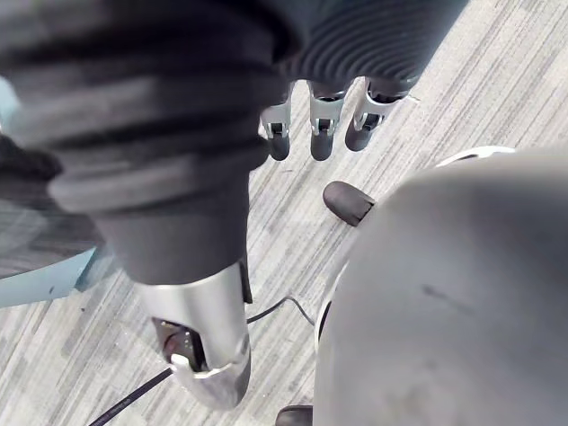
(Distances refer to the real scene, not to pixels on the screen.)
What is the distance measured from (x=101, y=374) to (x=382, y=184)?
807 mm

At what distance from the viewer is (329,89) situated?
102mm

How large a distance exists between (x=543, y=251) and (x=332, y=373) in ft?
0.256

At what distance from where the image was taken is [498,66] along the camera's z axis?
509mm

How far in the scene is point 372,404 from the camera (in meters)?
0.084

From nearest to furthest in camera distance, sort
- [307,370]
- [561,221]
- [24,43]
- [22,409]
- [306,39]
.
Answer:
1. [24,43]
2. [306,39]
3. [561,221]
4. [307,370]
5. [22,409]

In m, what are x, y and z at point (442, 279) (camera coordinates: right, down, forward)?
(0.053, 0.022, 0.092)

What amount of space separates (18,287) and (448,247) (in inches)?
30.00

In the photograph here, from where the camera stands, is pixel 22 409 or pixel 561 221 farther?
pixel 22 409

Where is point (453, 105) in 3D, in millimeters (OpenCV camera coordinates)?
(315, -199, 521)

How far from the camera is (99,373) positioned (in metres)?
0.658

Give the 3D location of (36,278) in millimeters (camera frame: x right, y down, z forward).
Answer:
(-533, 140, 565)

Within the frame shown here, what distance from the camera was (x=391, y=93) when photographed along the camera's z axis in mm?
117

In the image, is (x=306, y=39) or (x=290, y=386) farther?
(x=290, y=386)

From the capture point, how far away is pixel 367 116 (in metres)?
0.144

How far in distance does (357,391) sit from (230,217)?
7.4cm

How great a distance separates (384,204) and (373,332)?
70 millimetres

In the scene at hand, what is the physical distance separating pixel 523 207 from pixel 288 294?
50.3 centimetres

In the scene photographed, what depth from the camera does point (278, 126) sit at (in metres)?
0.145

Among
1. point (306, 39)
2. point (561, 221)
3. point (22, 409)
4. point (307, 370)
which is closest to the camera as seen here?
point (306, 39)

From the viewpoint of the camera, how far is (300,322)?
21.71 inches

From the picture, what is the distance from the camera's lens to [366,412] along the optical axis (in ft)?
0.279
